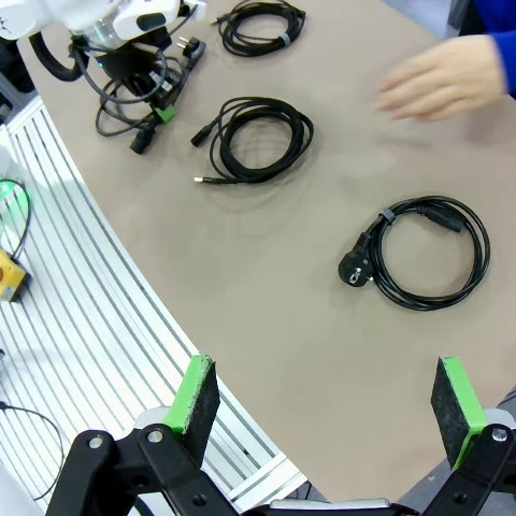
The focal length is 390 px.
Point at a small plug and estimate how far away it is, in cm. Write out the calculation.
Location: (356, 268)
Edges: (341, 260), (370, 260)
Apparent span = 370 − 341 = 29 px
Actual span ≈ 3.3 cm
Distance = focal length × actual span / apparent span = 390 × 3.3 / 29 = 44.4 cm
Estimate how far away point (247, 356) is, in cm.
44.8
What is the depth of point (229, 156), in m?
0.499
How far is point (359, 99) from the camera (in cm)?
53.4
